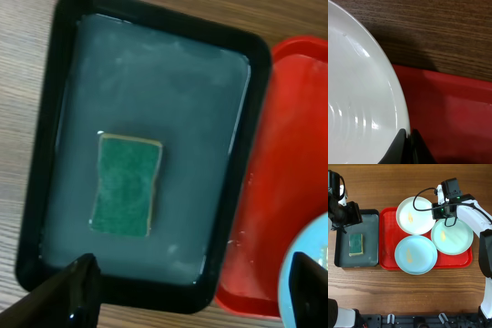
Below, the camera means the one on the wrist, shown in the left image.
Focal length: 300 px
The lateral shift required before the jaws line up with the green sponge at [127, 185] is six centimetres left.
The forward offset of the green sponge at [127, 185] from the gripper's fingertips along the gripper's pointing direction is sixteen centimetres.
